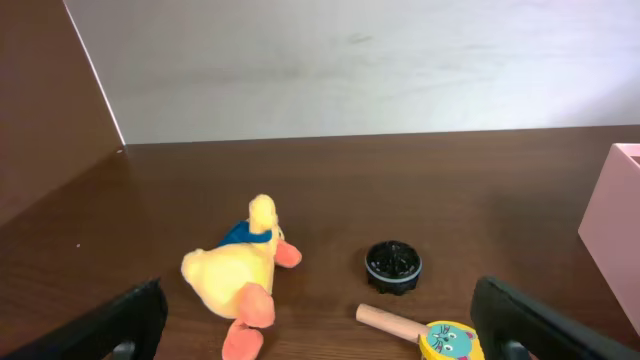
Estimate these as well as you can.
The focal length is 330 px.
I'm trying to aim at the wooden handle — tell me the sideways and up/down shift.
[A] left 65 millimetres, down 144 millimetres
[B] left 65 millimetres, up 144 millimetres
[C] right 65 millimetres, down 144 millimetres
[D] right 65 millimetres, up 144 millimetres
[C] right 65 millimetres, down 144 millimetres
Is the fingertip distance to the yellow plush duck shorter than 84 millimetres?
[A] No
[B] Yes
[A] No
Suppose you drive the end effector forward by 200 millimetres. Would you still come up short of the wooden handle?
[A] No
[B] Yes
[A] No
